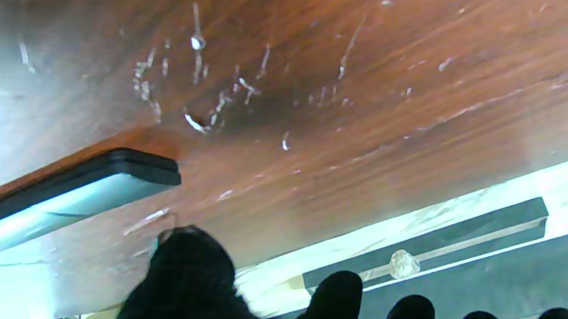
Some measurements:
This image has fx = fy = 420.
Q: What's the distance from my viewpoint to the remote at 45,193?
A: It's roughly 204 mm from the lens.
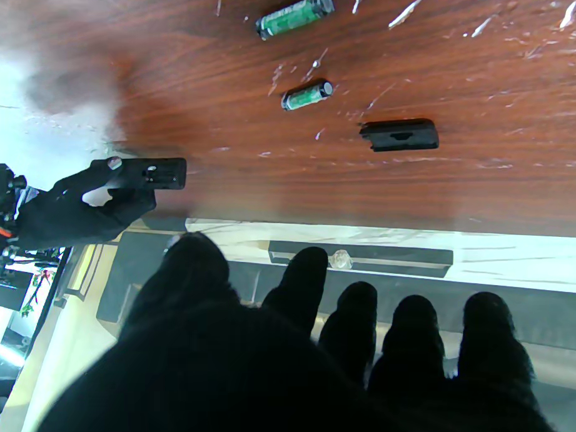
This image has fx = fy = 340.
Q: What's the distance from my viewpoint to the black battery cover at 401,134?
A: It's roughly 250 mm from the lens.
